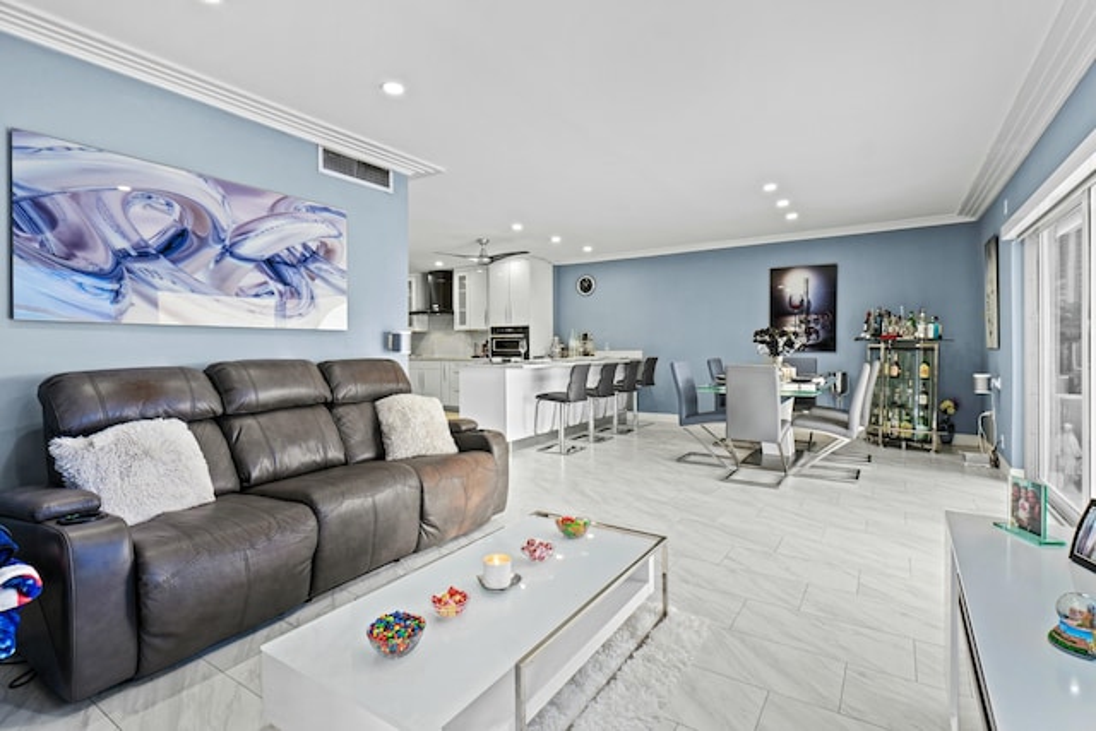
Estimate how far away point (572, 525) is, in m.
2.357
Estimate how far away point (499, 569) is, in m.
1.856
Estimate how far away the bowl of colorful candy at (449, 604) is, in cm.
167.6
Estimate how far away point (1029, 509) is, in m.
1.699
